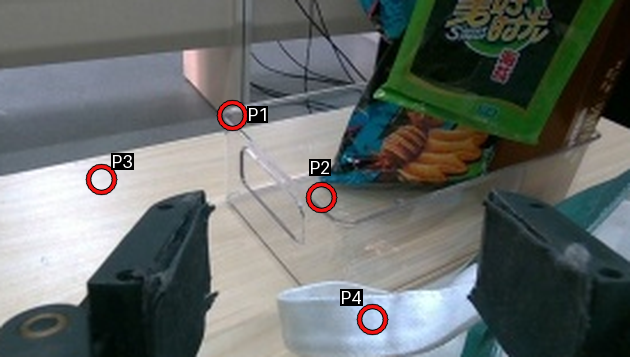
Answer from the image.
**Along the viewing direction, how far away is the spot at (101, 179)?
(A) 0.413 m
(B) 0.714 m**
(A) 0.413 m

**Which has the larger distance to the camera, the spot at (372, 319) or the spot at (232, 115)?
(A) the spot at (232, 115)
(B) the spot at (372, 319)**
(A) the spot at (232, 115)

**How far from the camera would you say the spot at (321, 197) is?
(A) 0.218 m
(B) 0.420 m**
(B) 0.420 m

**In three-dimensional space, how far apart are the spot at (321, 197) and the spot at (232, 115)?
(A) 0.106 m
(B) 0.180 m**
(A) 0.106 m

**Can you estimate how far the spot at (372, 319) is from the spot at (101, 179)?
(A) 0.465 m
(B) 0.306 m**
(B) 0.306 m

